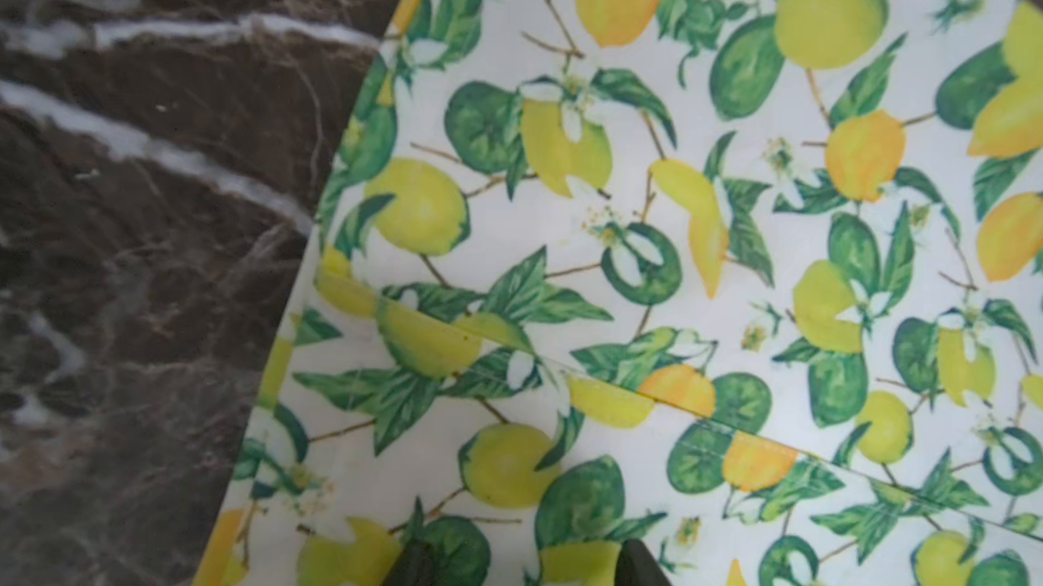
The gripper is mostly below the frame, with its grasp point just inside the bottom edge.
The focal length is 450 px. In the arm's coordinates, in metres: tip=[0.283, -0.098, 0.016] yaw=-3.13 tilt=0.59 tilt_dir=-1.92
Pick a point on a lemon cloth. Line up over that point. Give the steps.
Lemon cloth: pixel (729, 290)
Spot straight below the gripper: (511, 558)
Gap right in the picture ≈ 0.057 m
Gap up in the picture ≈ 0.058 m
Picture right, in the arm's axes = (cos(yaw), sin(yaw)) = (cos(-3.13), sin(-3.13)) = (-1.000, -0.012)
Picture up, in the arm's axes = (-sin(yaw), cos(yaw)) = (0.012, -1.000)
Move = gap right × picture right + gap up × picture up = 0.057 × (-1.000, -0.012) + 0.058 × (0.012, -1.000) = (-0.056, -0.059) m
Target = tip + move = (0.283, -0.098) + (-0.056, -0.059) = (0.227, -0.157) m
Length of the move = √((-0.056)² + (-0.059)²) = 0.081 m
Lined up already (within 0.02 m)? 0.081 ≥ 0.02, so no
